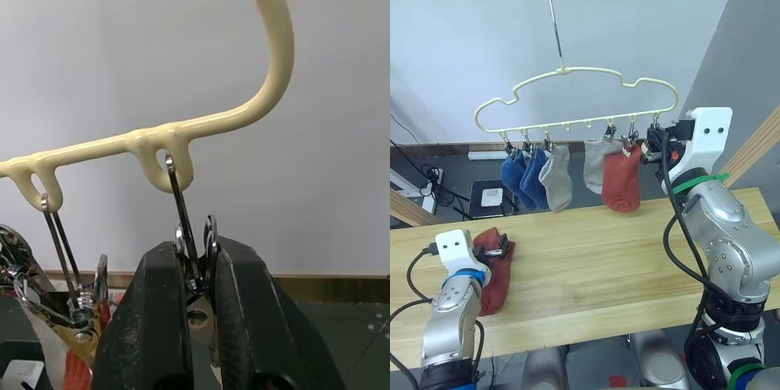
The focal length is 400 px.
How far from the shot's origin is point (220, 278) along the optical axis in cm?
8.7

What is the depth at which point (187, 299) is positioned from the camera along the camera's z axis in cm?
9.8

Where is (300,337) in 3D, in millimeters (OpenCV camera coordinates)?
(18, 24, 67)

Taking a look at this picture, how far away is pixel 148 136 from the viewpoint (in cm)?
12.3

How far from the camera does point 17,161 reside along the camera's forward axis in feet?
0.457

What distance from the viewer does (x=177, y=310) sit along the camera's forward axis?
0.228 feet

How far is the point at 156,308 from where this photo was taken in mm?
69

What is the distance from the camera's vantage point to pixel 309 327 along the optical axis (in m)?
0.071

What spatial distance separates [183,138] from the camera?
12.2cm

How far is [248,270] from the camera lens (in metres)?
0.081

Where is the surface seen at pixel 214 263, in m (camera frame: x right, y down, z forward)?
(0.004, 0.016, 0.093)

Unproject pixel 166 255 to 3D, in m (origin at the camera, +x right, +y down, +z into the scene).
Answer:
(-0.006, 0.013, 0.087)
